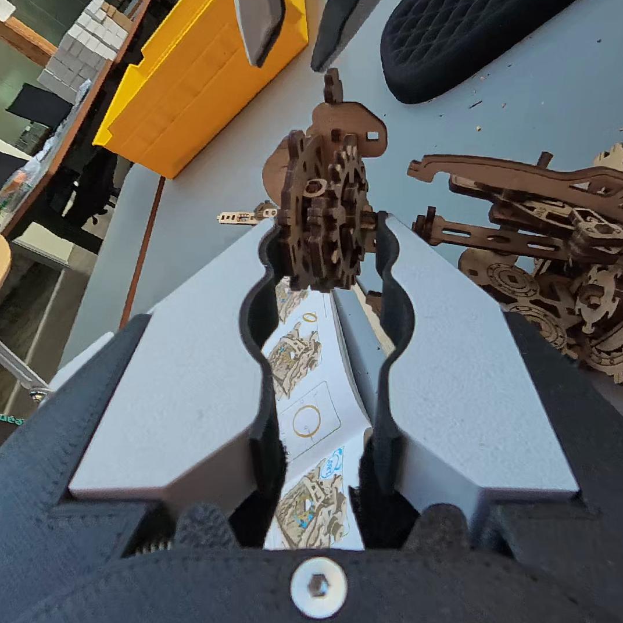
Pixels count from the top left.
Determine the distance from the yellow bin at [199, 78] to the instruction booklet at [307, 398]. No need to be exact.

417 millimeters.

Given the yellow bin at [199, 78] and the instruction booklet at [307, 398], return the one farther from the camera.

The yellow bin.

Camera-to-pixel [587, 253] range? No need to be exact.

130 millimeters.

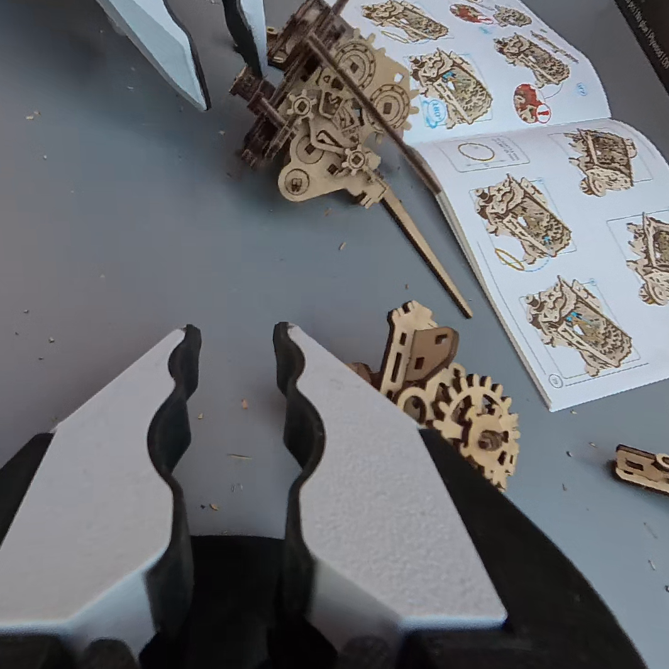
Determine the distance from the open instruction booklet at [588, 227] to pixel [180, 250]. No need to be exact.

201 millimeters.

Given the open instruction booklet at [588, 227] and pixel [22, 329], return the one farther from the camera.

The open instruction booklet at [588, 227].

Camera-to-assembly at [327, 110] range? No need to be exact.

209 millimeters.

